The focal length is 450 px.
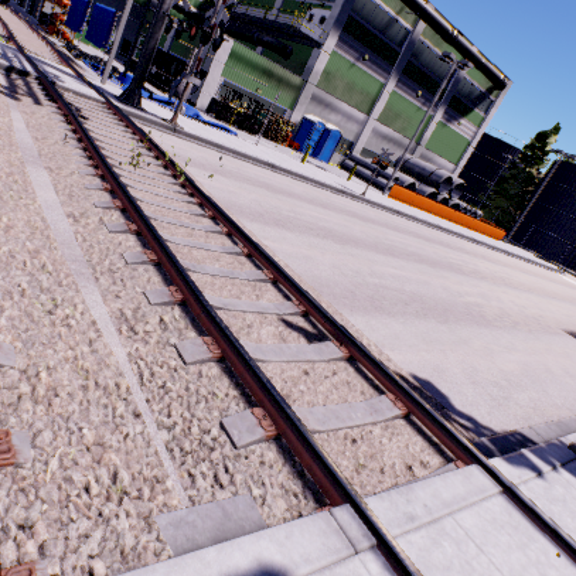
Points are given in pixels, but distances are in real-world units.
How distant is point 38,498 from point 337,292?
6837 millimetres

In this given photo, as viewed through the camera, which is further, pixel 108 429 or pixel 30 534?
pixel 108 429

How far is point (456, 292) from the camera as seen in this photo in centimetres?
1426

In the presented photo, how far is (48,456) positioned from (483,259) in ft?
87.4

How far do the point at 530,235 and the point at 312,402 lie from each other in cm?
6717

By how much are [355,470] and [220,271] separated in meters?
3.59

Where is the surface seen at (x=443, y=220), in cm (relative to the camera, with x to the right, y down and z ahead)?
(1268, -572, 3736)

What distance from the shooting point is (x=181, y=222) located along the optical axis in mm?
7959

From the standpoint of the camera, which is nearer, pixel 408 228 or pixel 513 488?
pixel 513 488

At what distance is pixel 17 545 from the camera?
7.71 ft

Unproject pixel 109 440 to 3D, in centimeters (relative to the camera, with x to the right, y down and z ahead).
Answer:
(-128, 108, 329)

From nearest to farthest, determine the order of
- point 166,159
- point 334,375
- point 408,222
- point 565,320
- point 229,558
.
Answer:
point 229,558, point 334,375, point 166,159, point 565,320, point 408,222

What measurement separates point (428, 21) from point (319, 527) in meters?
41.4

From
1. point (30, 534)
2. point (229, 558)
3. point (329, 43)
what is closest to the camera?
point (30, 534)

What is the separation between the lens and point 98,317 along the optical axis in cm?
460

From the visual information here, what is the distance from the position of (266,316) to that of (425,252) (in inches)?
548

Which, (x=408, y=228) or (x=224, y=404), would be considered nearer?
(x=224, y=404)

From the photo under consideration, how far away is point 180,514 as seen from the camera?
10.1 ft

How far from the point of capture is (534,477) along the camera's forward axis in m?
5.38

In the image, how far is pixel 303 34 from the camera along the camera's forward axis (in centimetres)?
3206

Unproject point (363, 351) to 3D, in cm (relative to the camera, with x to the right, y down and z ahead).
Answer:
(97, 81, 609)

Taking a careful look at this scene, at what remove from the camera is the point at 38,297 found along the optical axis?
4.29 metres

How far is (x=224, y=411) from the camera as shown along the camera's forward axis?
4.12 metres
